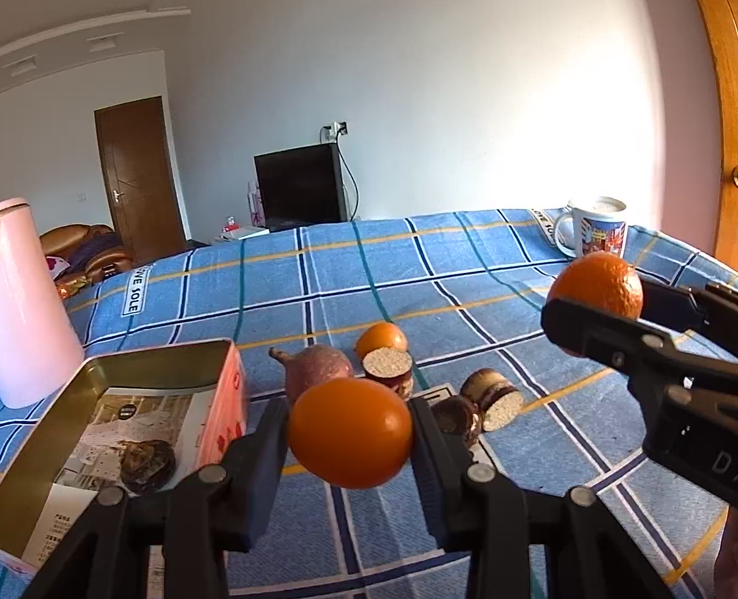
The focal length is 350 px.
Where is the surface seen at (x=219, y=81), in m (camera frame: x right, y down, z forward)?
(-1.230, -1.893, 2.377)

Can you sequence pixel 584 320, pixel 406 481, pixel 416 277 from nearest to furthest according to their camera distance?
pixel 584 320 < pixel 406 481 < pixel 416 277

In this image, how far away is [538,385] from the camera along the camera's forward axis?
0.775 feet

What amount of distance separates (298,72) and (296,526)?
2198 millimetres

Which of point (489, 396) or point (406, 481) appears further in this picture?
point (489, 396)

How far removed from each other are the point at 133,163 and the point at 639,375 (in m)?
4.655

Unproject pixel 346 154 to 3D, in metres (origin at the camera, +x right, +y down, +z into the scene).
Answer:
(-0.109, -0.769, 1.739)

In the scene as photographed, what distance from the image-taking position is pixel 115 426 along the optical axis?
215 millimetres

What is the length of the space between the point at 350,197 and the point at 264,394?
1667 mm

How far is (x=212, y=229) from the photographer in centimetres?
347.6

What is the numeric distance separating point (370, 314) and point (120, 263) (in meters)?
3.204

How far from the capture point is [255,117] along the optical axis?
2.195 meters

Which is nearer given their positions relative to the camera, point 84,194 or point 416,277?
point 416,277

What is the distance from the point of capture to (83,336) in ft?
1.163

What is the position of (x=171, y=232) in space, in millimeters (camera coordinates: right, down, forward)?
(-2506, -890, 3928)

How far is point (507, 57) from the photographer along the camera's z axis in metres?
1.007

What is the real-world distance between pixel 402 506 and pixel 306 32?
2.198 meters

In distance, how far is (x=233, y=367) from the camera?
22.7 cm

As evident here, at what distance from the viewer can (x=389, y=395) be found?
104mm

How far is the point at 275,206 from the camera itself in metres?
2.059

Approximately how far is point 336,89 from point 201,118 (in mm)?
1982

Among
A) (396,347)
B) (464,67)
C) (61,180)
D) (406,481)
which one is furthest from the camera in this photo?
(61,180)

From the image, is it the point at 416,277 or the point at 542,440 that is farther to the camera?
the point at 416,277
